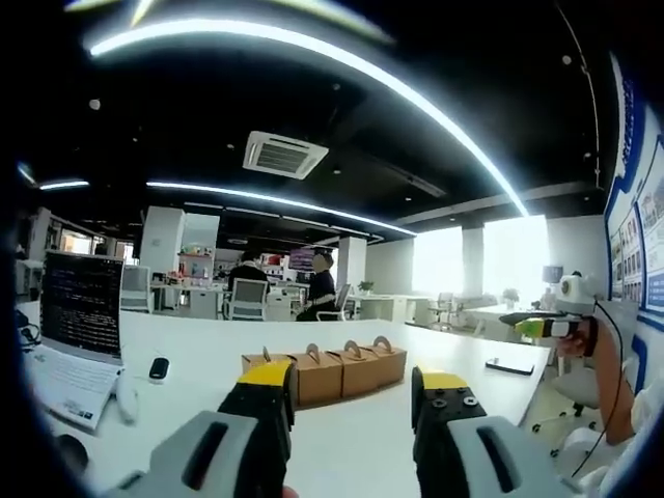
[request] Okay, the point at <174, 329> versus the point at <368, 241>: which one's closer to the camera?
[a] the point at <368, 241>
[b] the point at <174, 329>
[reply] b
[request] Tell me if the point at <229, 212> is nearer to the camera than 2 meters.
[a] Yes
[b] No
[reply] b
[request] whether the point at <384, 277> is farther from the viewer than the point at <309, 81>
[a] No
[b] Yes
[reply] b
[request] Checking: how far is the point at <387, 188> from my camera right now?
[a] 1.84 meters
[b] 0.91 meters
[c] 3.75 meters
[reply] c
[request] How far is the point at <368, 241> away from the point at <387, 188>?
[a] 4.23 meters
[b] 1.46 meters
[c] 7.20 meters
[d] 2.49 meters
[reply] d
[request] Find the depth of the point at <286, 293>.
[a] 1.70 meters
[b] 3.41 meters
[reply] b
